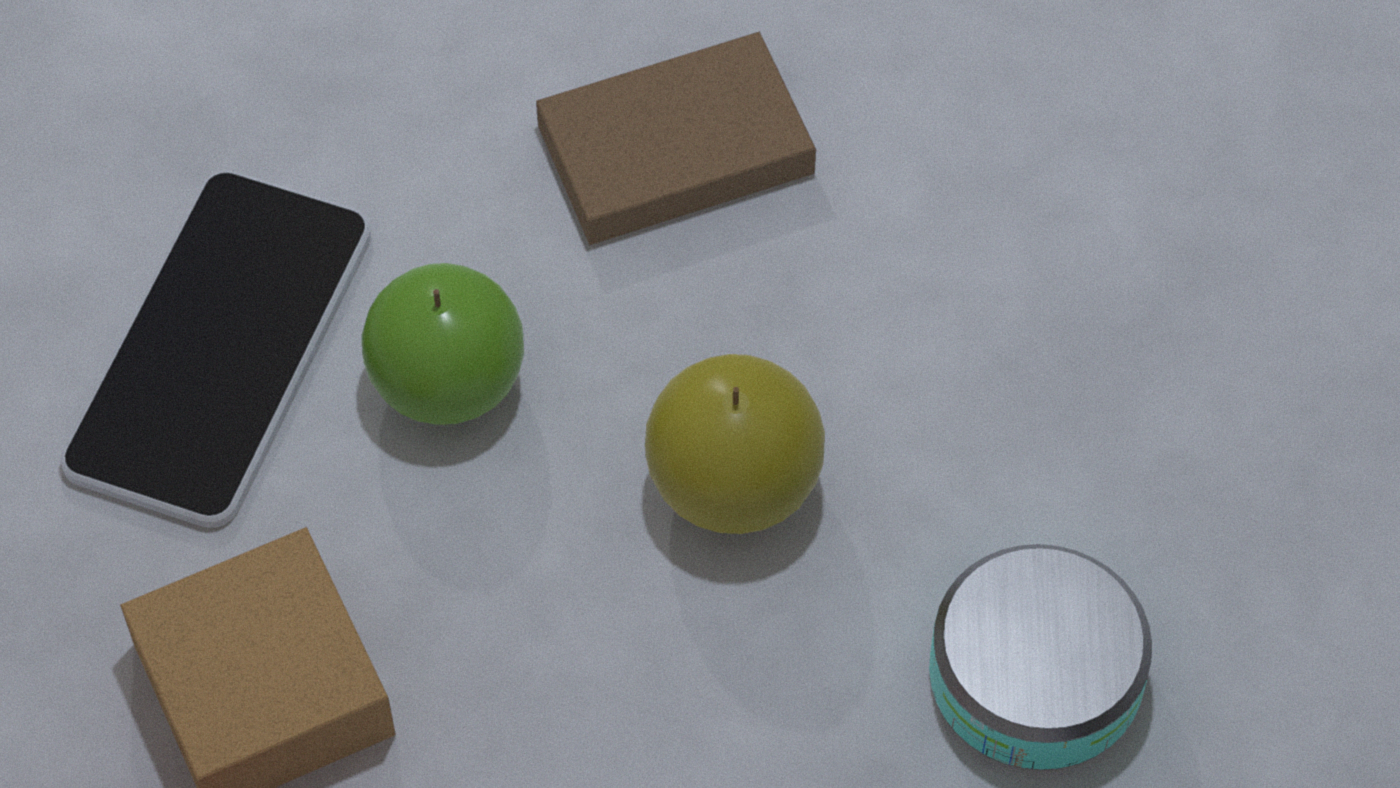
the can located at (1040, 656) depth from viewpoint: 1.27 m
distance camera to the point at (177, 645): 1.27 m
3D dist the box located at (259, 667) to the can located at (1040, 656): 0.30 m
